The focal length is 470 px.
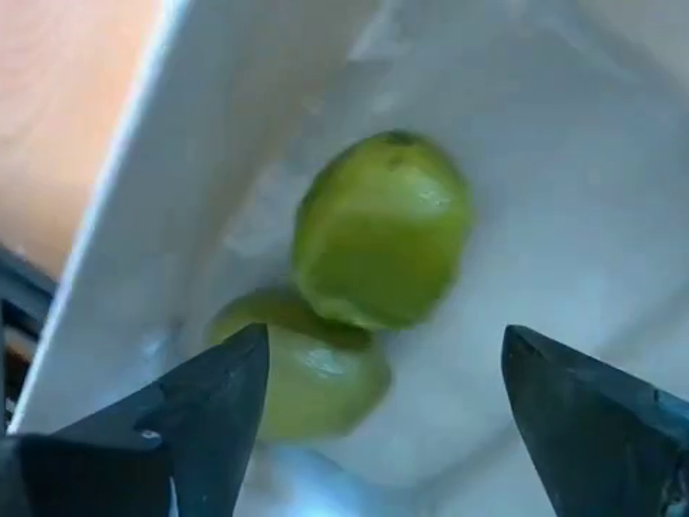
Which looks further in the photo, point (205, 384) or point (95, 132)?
point (95, 132)

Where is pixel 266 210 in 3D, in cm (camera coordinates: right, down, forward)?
(-2.8, -1.7, 16.5)

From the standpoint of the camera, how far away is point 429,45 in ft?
0.441

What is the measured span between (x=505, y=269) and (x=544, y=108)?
0.173 feet

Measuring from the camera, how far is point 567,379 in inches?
3.04

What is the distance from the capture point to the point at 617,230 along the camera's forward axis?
0.148 meters

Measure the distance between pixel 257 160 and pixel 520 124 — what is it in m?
0.083

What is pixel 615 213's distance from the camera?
5.74 inches

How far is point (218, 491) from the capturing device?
74 millimetres

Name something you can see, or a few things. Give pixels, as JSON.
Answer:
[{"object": "white-grey basket", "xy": [224, 129]}]

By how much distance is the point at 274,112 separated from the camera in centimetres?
14.7

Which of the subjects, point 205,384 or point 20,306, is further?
point 20,306

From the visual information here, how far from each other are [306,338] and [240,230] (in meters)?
0.050

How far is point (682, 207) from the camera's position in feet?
0.466

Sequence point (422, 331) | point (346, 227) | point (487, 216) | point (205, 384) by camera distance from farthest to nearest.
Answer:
point (422, 331) > point (487, 216) > point (346, 227) > point (205, 384)

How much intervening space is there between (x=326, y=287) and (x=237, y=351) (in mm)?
55

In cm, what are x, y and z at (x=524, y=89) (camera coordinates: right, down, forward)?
(5.2, -4.8, 13.5)

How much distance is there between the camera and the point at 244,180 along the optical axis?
6.28 inches
